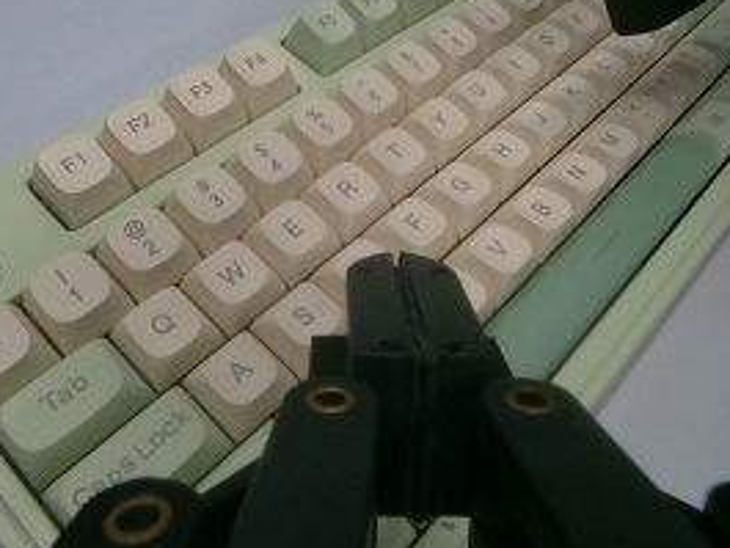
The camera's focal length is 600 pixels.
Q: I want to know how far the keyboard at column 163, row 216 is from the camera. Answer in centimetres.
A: 13.5 centimetres.
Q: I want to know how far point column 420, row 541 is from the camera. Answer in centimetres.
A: 11.3 centimetres.
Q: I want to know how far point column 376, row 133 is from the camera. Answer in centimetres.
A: 16.7 centimetres.
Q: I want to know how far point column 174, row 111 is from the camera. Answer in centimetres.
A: 15.3 centimetres.
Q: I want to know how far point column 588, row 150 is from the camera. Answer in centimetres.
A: 17.3 centimetres.
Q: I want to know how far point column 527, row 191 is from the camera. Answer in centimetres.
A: 16.1 centimetres.
